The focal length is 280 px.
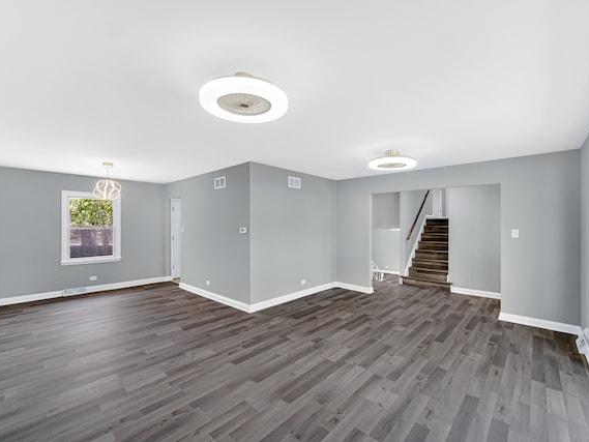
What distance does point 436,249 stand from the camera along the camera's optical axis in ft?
24.8

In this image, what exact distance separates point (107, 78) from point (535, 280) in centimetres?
552

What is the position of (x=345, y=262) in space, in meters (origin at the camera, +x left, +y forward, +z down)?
(-1.14, 6.28, 0.94)

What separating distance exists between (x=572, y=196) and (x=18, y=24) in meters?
5.70

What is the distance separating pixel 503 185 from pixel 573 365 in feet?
8.19

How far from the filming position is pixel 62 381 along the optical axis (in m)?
2.48

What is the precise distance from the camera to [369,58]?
172cm

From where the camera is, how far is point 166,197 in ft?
22.7

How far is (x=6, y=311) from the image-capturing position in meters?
4.43

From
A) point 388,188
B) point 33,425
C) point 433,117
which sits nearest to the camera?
point 33,425

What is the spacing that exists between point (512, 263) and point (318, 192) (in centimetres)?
349

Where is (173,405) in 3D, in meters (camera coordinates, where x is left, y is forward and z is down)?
(0.98, 2.19, 1.48)

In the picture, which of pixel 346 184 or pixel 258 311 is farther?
pixel 346 184

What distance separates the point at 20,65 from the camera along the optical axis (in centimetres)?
173

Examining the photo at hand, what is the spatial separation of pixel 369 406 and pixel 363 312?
8.05 ft

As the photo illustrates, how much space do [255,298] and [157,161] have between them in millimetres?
2774

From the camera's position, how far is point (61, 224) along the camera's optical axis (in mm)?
5407

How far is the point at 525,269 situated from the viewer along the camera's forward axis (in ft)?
13.5

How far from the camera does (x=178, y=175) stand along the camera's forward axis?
5.72 meters

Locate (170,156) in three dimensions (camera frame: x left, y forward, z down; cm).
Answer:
(190, 415, -98)

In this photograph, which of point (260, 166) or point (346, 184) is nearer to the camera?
point (260, 166)

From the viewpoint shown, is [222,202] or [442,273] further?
[442,273]

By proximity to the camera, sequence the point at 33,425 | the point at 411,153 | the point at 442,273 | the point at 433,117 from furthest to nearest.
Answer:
the point at 442,273
the point at 411,153
the point at 433,117
the point at 33,425
